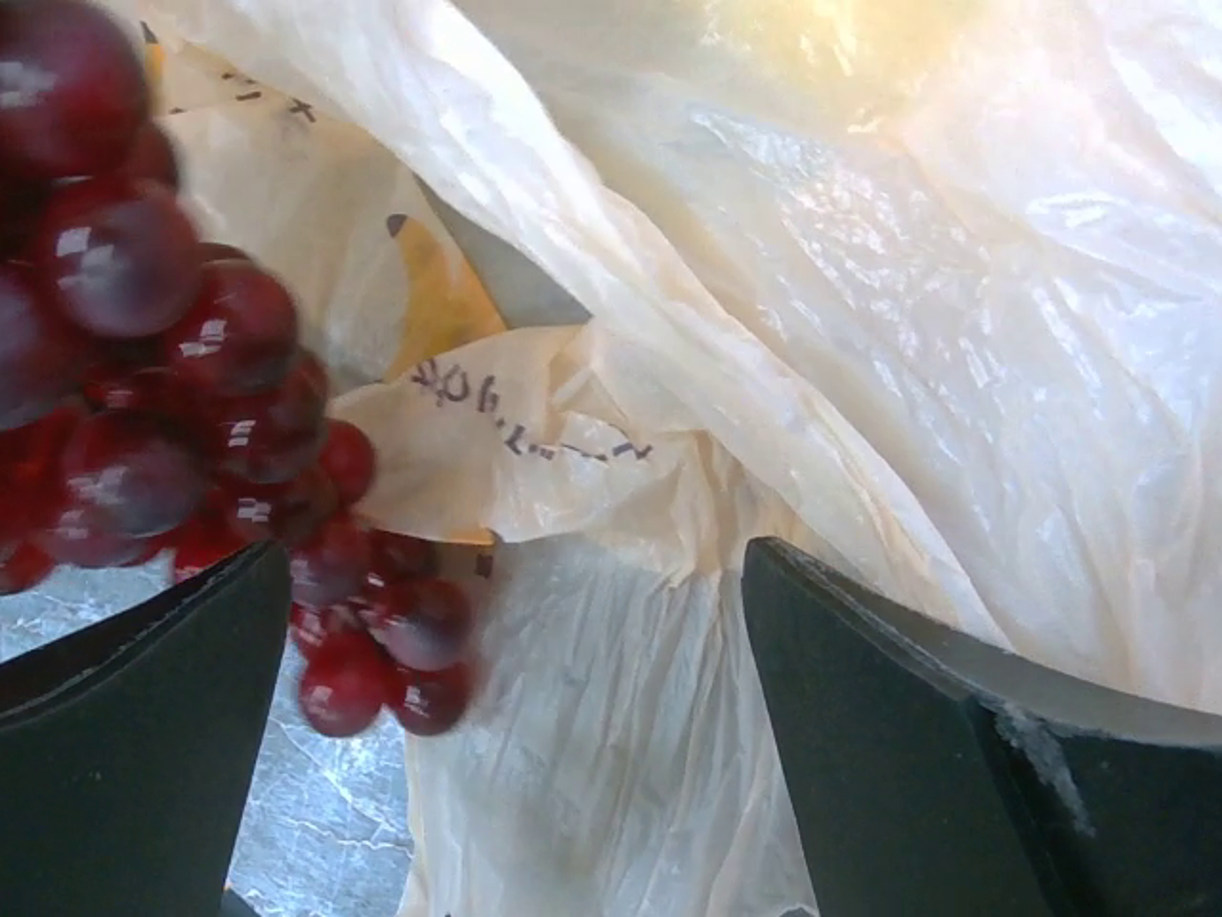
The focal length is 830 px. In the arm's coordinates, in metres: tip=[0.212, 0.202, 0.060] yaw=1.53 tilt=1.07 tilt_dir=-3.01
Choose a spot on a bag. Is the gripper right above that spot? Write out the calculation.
Bag: at (928, 230)
Going straight down, the gripper lands at: (565, 563)
Gap right in the picture ~ 0.081 m
Gap up in the picture ~ 0.073 m
Picture right, in the arm's axes = (cos(yaw), sin(yaw)) = (cos(1.53), sin(1.53)) = (0.041, 0.999)
Picture up, in the arm's axes = (-sin(yaw), cos(yaw)) = (-0.999, 0.041)
Move = gap right * picture right + gap up * picture up = 0.081 * (0.041, 0.999) + 0.073 * (-0.999, 0.041) = (-0.070, 0.084) m
Target = tip + move = (0.212, 0.202) + (-0.070, 0.084) = (0.142, 0.286) m
Distance to move = sqrt((-0.070)**2 + 0.084**2) = 0.109 m
Lined up (within 0.02 m)? 0.109 >= 0.02, so no
